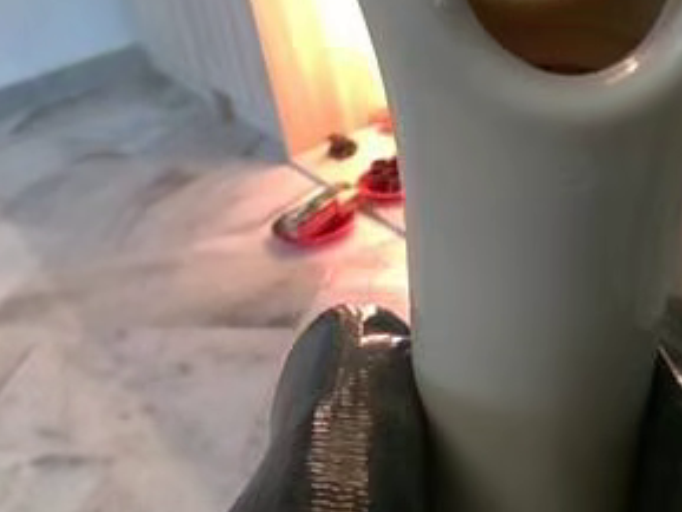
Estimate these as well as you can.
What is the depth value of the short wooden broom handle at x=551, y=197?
Roughly 6.4 cm.

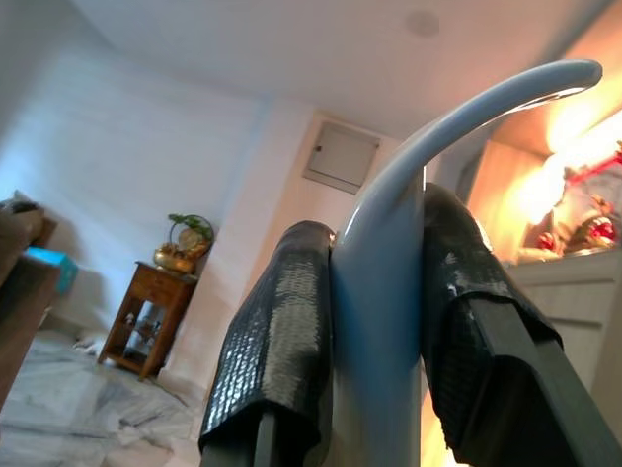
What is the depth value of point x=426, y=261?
Roughly 7.5 cm.

